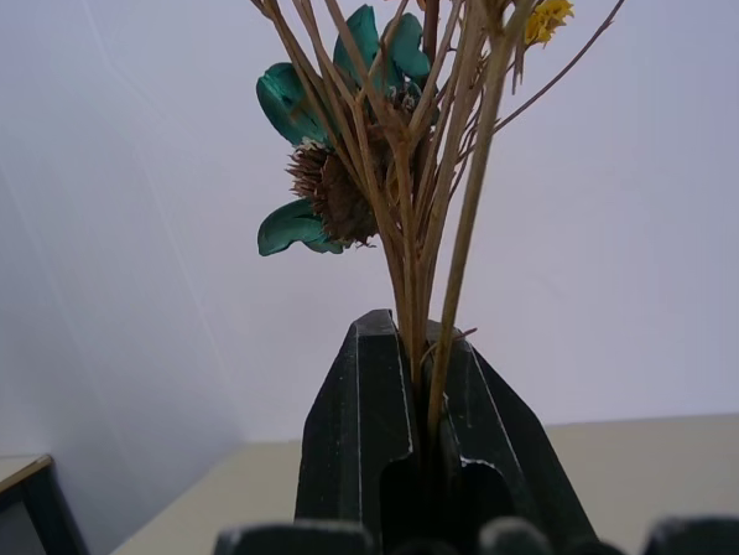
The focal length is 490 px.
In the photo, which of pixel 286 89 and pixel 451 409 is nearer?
pixel 451 409

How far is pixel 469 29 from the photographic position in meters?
0.09

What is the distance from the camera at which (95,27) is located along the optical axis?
705 millimetres

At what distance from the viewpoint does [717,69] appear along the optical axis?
438mm

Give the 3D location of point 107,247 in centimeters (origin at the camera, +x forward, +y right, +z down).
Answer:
(81.1, -44.1, -5.1)

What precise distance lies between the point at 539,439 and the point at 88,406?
1076 millimetres

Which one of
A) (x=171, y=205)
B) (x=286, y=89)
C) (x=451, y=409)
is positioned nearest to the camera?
(x=451, y=409)

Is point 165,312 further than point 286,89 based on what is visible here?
Yes

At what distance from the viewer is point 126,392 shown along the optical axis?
2.915 ft

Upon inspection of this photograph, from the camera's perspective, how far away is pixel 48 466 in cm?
104.5

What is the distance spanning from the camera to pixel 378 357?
0.07 meters

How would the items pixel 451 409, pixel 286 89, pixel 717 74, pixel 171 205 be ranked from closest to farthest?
pixel 451 409 → pixel 286 89 → pixel 717 74 → pixel 171 205

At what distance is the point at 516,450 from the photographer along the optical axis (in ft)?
0.20

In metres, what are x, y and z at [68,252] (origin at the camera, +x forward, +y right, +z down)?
(0.846, -0.529, -0.045)

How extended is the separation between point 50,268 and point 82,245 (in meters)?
0.10

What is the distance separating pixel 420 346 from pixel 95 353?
971 mm

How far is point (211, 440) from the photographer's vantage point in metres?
0.84

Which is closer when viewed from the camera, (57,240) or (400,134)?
(400,134)

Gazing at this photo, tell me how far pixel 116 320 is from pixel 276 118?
861 millimetres

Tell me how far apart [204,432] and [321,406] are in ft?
2.84

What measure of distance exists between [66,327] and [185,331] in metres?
0.28

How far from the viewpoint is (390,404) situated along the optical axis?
65 millimetres

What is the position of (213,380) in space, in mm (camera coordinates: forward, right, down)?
(810, -261, 173)
